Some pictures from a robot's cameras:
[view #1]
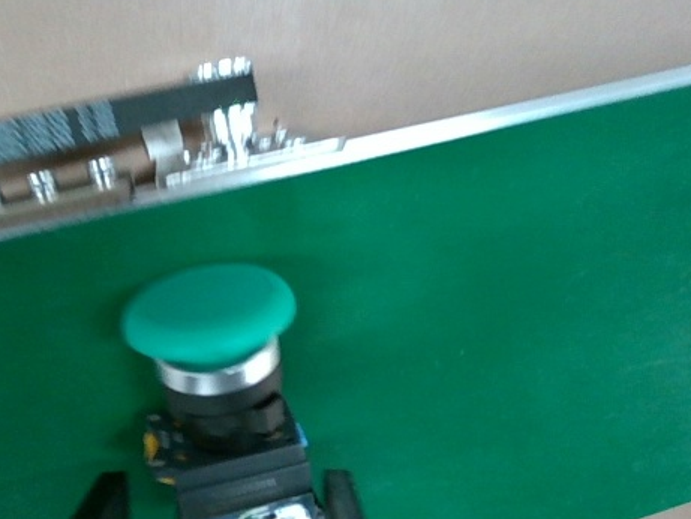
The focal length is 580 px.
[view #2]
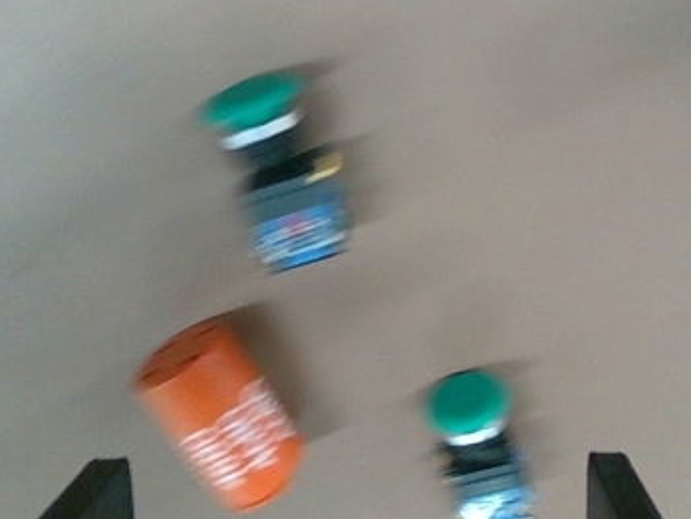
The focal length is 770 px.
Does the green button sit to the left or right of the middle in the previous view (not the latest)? left
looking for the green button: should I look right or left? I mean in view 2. right
